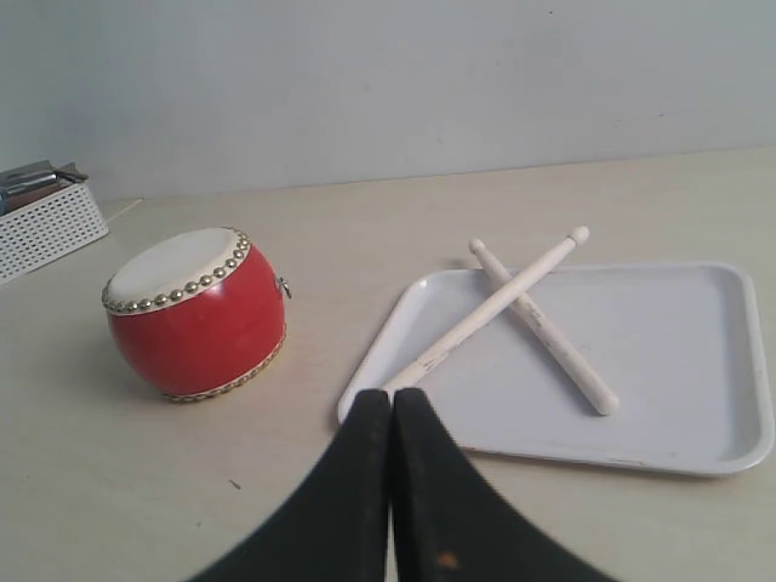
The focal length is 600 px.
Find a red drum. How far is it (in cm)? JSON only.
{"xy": [195, 309], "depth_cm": 44.1}
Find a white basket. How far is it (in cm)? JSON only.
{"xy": [46, 229], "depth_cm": 89.0}
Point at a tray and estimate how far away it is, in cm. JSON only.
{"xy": [669, 330], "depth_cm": 40.8}
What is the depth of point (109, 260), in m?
0.838
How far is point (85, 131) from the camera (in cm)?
100.4
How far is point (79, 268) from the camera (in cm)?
84.4
